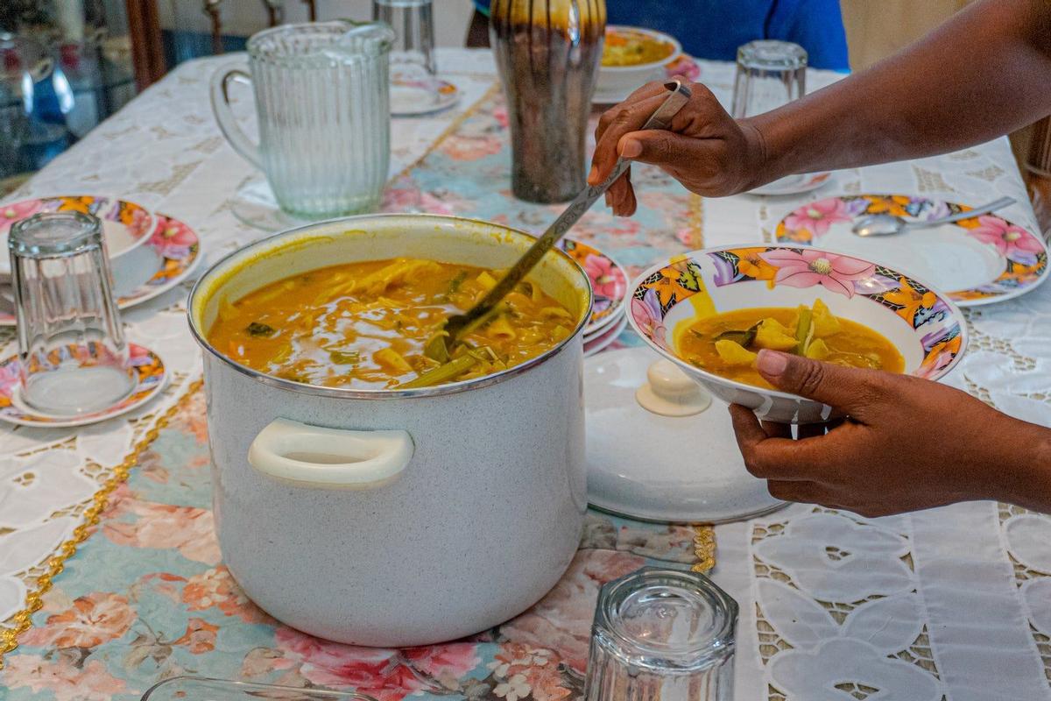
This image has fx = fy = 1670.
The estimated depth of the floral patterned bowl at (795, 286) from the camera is 118 centimeters.
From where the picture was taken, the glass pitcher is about 155 centimeters away.
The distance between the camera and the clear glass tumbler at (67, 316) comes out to 128 centimeters.
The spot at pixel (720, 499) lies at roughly 114 centimeters from the camera.
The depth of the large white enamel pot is 92 centimeters.
